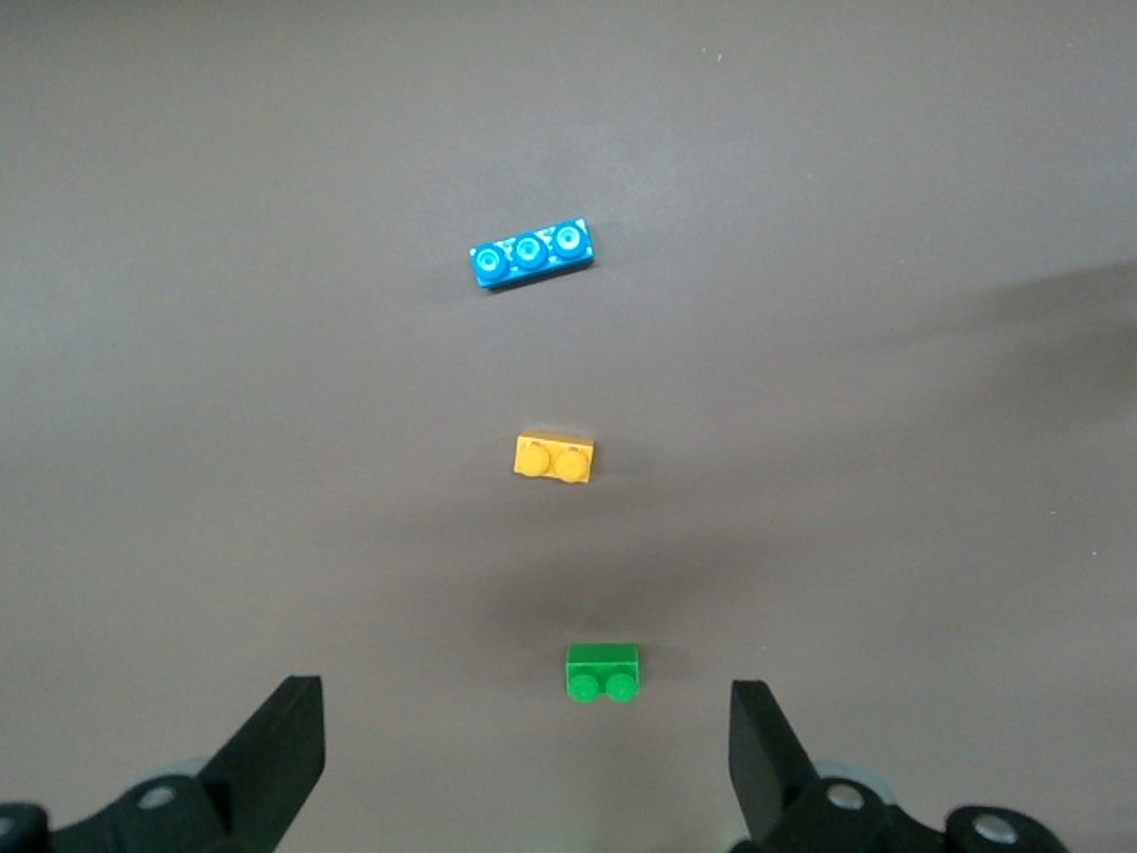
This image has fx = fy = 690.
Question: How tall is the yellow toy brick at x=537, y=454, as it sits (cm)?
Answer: 4.8

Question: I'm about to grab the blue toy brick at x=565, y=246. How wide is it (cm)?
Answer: 3.4

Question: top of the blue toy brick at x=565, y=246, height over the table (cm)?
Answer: 4.5

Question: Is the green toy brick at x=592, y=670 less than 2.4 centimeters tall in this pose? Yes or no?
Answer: no

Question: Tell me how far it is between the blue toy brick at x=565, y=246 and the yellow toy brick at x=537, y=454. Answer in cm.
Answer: 16.6

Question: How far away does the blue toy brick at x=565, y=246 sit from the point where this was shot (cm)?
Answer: 53.1

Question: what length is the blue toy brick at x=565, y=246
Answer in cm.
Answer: 9.2

